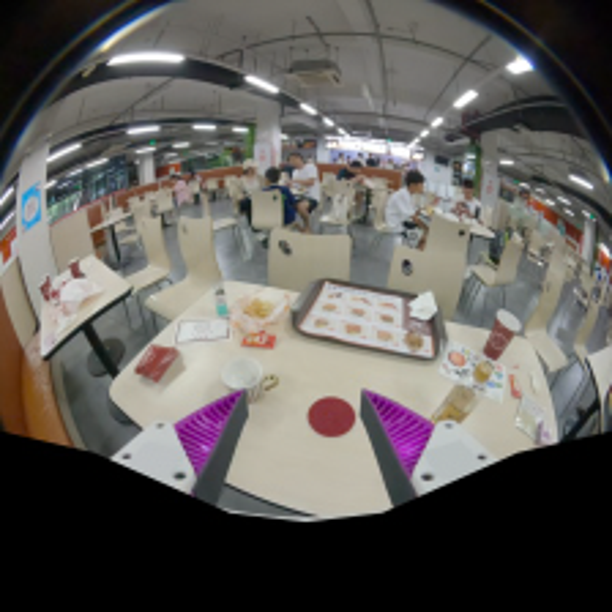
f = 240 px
Guess how far the flat tray seen at <364, 318> is from the lens. Measure in inches. A rough figure will do.

26 in

how far is the flat red disc seen at <331, 416> from the spot at <465, 236> in real life
Measure in inches. A rough figure will do.

68 in

what depth is the flat red disc seen at <331, 416> at
Measure in inches. A rough figure will do.

16 in

